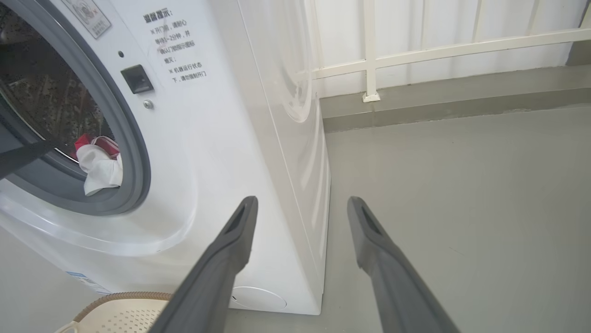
Prompt: Could you estimate how far the spot at 189,220 is from the camera in cm? Leave out the unit.
Response: 27.6

Prompt: Could you estimate how far the spot at 394,145 is from the camera in cm? Leave out the unit.
Response: 79.7

Prompt: Could you estimate how far the spot at 55,69 is from the camera in cm? Leave out the unit.
Response: 44.5

Prompt: Could you estimate how far the spot at 361,288 is from the camera in cm? Leave out the unit.
Response: 44.5

Prompt: Could you estimate how far the spot at 348,63 is from the camera in cm? Leave out the unit.
Response: 85.6

Prompt: Could you estimate how far the spot at 478,300 is from the camera in cm? Leave out the unit.
Response: 38.1

Prompt: If you stretched a string from the spot at 361,288 straight to the spot at 447,238, how long would it be in cm? Leave out the unit.
Response: 22.2

